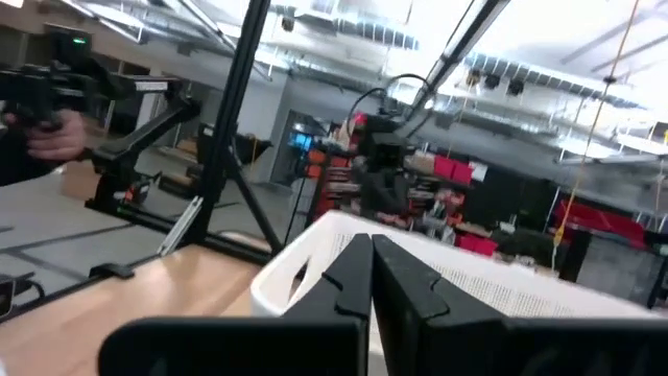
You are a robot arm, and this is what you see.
what's the real distance the spot at (198, 302) to the spot at (201, 238)
Answer in cm. Answer: 27.7 centimeters
From the spot at (374, 20), how far is the spot at (315, 161) in cm? Answer: 183.3 centimeters
Report the depth value at the spot at (374, 20). Answer in cm. Answer: 357.1 centimeters
